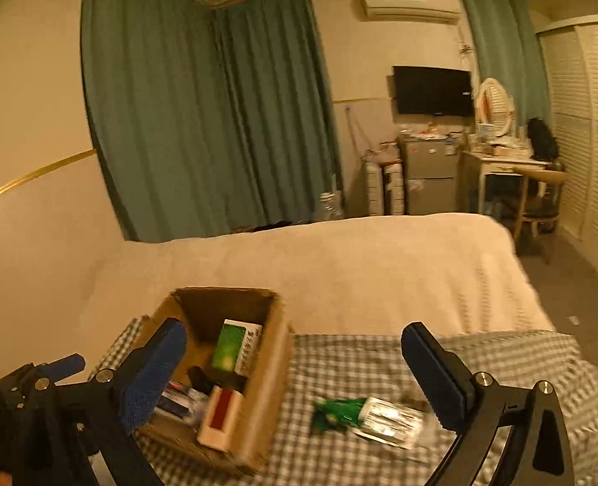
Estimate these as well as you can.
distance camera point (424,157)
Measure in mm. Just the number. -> 1641
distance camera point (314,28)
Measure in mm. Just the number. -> 1589
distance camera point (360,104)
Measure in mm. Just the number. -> 1864
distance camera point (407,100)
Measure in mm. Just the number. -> 1725
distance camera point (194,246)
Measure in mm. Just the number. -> 785
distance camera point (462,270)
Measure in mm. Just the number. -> 490
